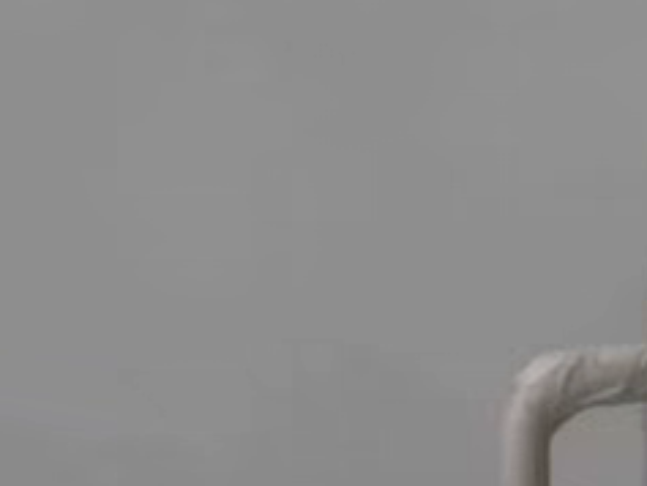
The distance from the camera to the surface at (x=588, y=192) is 48 cm.
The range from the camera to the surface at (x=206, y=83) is 51 cm.
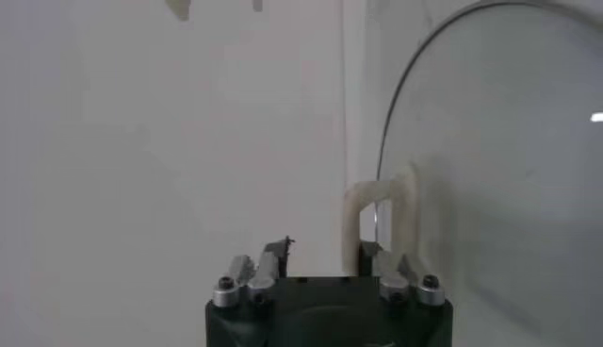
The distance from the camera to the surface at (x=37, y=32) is 47 cm.
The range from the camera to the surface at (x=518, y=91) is 15 cm.
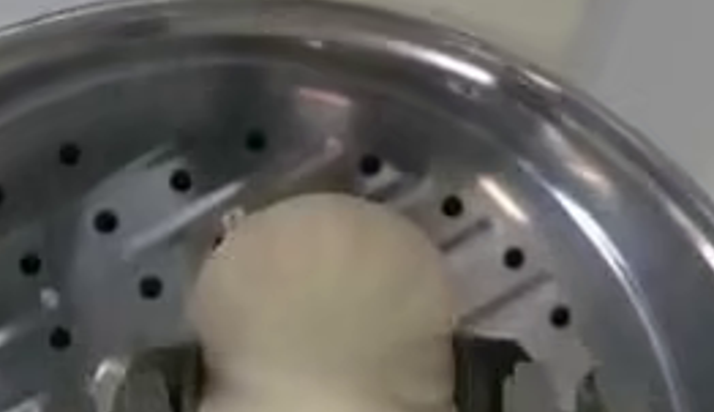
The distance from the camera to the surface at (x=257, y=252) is 23 cm.
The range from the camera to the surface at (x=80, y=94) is 26 cm.
